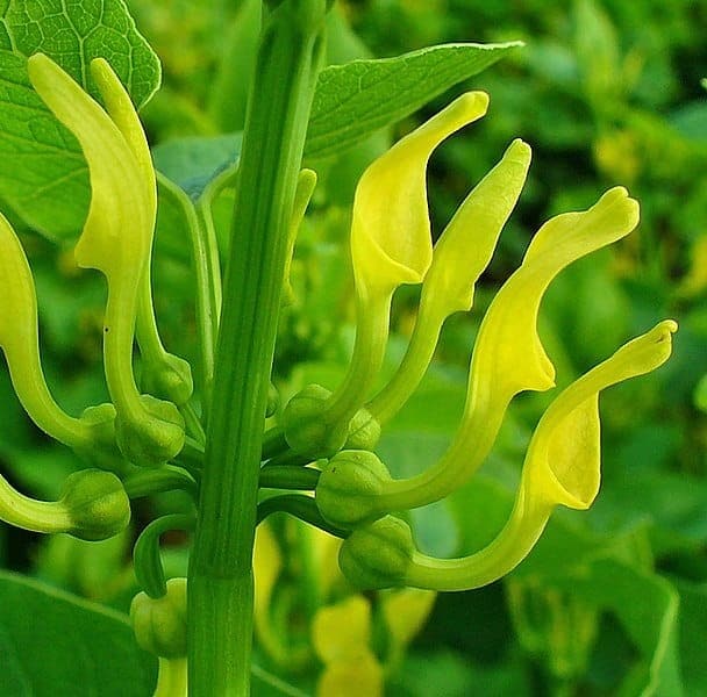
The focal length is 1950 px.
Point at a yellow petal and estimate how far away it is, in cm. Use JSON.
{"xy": [513, 345], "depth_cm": 12.5}
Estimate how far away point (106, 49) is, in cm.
13.4
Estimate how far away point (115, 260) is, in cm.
12.3
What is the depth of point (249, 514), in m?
0.123
